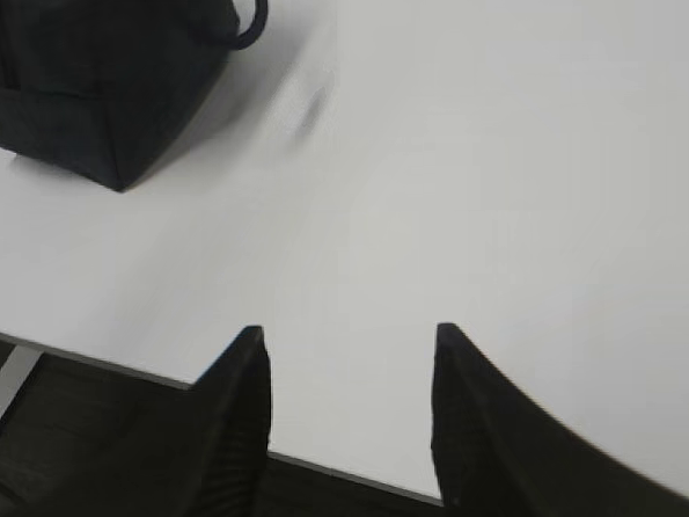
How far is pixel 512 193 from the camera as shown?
41.0 cm

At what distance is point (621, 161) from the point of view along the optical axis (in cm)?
42.1

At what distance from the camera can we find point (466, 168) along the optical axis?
0.425 m

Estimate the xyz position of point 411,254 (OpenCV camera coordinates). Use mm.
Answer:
(46, -3, 387)

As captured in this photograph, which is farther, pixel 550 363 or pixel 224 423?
pixel 550 363

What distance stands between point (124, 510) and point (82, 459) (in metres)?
1.203

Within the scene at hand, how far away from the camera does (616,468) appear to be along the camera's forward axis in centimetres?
7.1

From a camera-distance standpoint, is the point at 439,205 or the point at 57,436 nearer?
the point at 439,205

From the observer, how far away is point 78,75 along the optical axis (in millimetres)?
363

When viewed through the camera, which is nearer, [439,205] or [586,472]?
[586,472]

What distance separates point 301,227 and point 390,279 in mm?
76

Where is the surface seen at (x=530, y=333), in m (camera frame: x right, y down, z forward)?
(0.115, 0.046, 0.351)

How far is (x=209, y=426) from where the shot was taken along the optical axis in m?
0.083

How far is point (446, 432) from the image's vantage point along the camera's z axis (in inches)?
4.17

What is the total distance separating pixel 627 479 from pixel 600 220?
35.9cm

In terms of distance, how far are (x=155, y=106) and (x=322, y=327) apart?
0.668 feet

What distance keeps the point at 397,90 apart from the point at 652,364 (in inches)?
11.04

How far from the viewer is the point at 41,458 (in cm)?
111.6

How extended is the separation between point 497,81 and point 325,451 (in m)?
0.329

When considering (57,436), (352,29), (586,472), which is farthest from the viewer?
(57,436)

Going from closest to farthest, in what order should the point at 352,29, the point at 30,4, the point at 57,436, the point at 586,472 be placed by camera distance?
the point at 586,472
the point at 30,4
the point at 352,29
the point at 57,436

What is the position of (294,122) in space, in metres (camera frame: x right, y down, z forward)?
(-0.041, -0.111, 0.461)

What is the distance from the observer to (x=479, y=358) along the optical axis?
10.0cm
